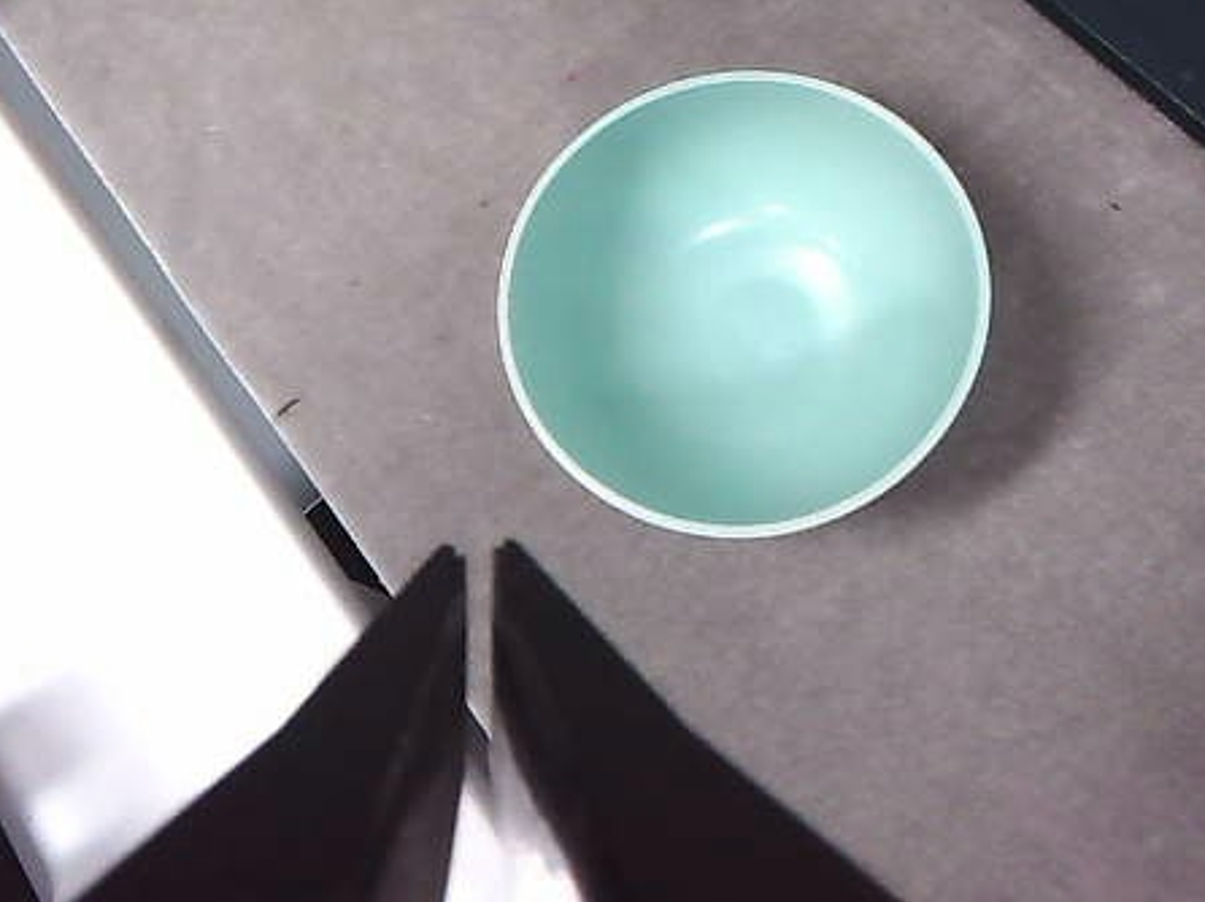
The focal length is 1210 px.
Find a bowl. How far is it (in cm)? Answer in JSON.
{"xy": [747, 301], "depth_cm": 35.3}
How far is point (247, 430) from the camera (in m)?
0.40
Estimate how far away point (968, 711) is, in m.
0.31
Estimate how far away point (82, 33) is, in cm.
46.2
